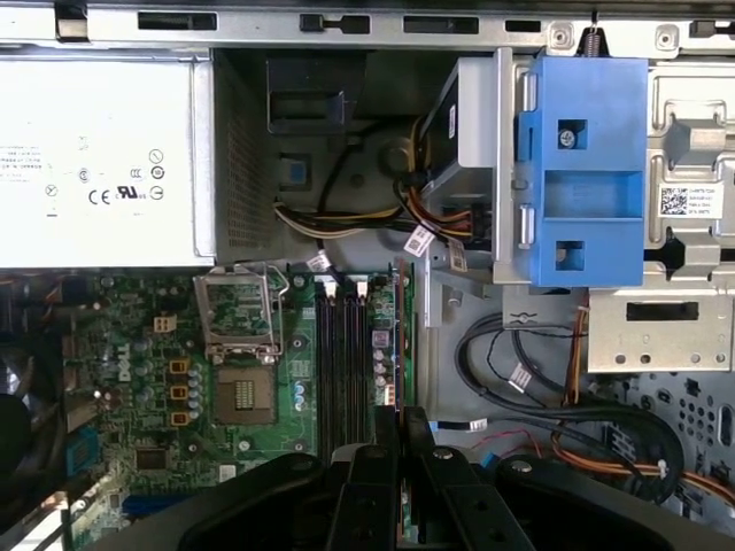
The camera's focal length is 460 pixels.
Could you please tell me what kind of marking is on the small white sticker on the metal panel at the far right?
A square QR-style code
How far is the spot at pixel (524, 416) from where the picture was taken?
32.6cm
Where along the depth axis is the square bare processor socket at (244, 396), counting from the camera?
31.8cm
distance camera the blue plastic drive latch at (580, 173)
16.3cm
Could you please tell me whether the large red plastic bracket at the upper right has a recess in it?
The large plastic bracket is blue rather than red, and it does have a recess in it.
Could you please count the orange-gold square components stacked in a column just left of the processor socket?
Three components
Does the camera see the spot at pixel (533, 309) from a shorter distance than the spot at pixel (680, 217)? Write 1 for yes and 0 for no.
0
